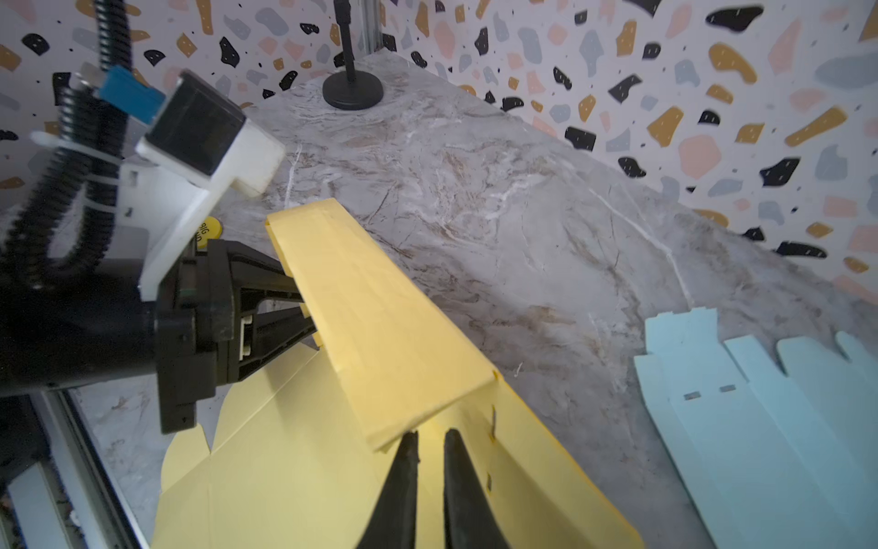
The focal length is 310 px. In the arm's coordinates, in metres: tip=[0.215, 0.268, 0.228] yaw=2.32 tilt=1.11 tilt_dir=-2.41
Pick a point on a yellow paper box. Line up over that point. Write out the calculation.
Yellow paper box: at (431, 372)
Where the gripper would land: (421, 492)
Offset right in the picture ≈ 0.000 m
Offset up in the picture ≈ 0.019 m
Picture right, in the arm's axes = (cos(yaw), sin(yaw)) = (cos(2.32), sin(2.32)) = (-0.681, 0.732)
Picture up, in the arm's axes = (-sin(yaw), cos(yaw)) = (-0.732, -0.681)
Move = offset right * picture right + offset up * picture up = 0.000 * (-0.681, 0.732) + 0.019 * (-0.732, -0.681) = (-0.014, -0.013) m
Target = tip + move = (0.215, 0.268) + (-0.014, -0.013) = (0.201, 0.255) m
Distance to move = sqrt((-0.014)^2 + (-0.013)^2) = 0.019 m
Already lined up (within 0.02 m)? 0.019 < 0.02, so yes
